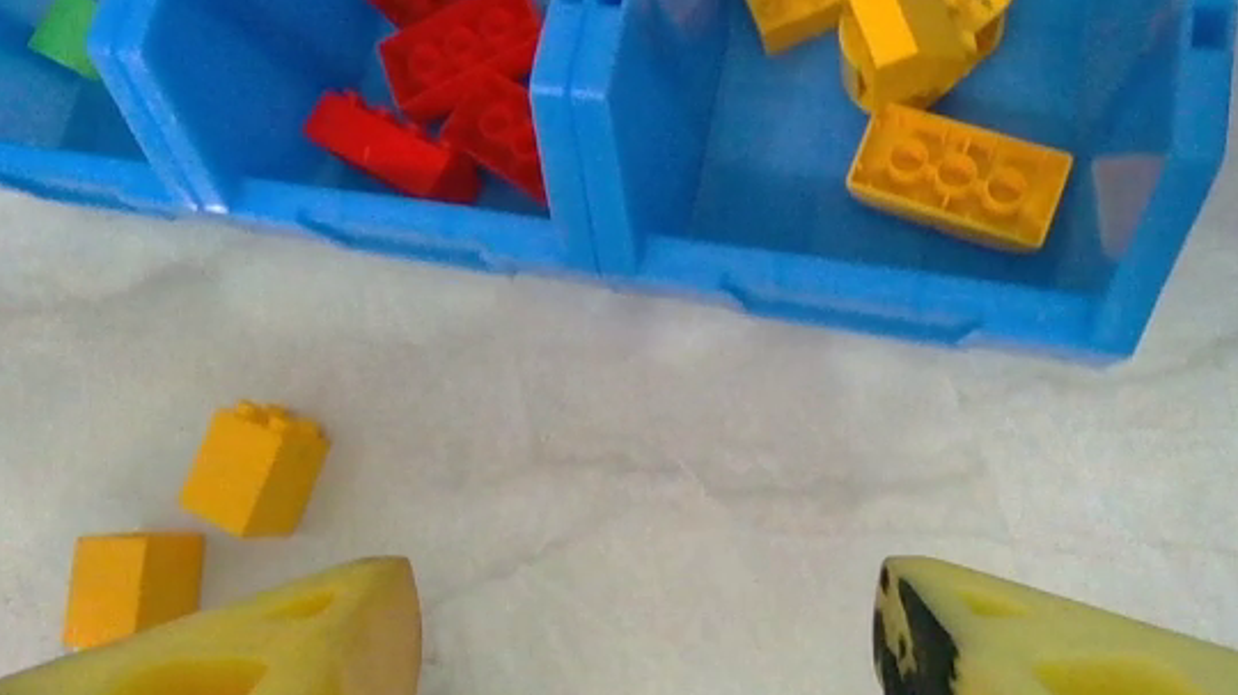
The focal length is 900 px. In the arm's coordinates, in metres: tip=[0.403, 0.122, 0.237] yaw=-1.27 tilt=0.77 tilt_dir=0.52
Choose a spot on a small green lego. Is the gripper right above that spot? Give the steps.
Small green lego: pixel (63, 30)
Going straight down, the gripper lands at: (782, 552)
Gap right in the image ≈ -0.298 m
Gap up in the image ≈ 0.219 m
Image right, in the arm's axes = (cos(yaw), sin(yaw)) = (cos(-1.27), sin(-1.27)) = (0.296, -0.955)
Image up, in the arm's axes = (-sin(yaw), cos(yaw)) = (0.955, 0.296)
Move = gap right × image right + gap up × image up = -0.298 × (0.296, -0.955) + 0.219 × (0.955, 0.296) = (0.121, 0.349) m
New position = tip + move = (0.403, 0.122) + (0.121, 0.349) = (0.524, 0.471) m
Length of the move = √(0.121² + 0.349²) = 0.369 m
Lined up (within 0.02 m)? 0.369 ≥ 0.02, so no
